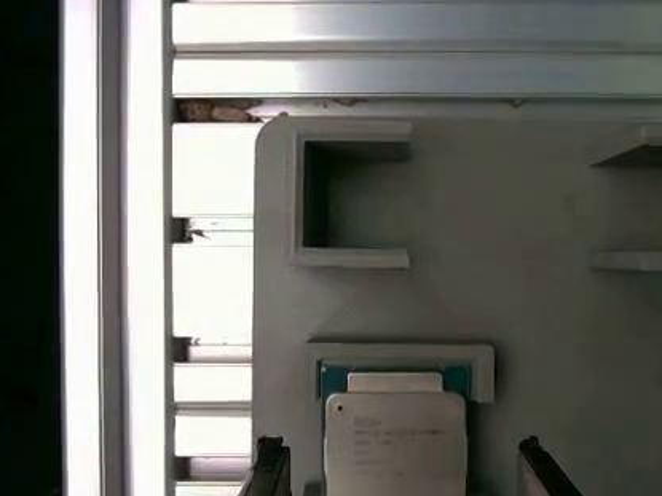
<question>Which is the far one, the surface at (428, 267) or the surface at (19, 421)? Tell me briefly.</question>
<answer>Farther: the surface at (19, 421)</answer>
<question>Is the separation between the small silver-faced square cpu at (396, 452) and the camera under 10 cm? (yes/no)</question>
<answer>no</answer>
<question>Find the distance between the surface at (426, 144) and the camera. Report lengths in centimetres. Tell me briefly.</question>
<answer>20 cm, roughly.</answer>
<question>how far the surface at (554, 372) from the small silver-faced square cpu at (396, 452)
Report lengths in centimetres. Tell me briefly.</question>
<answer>Somewhere around 6 cm.</answer>
